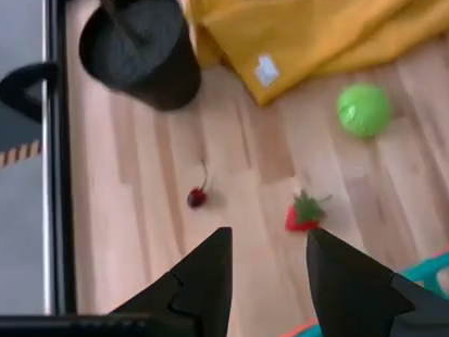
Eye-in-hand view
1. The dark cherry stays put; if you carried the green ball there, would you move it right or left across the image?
left
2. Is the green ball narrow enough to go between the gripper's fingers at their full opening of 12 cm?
yes
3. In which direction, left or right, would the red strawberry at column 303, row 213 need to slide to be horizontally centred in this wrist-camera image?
left
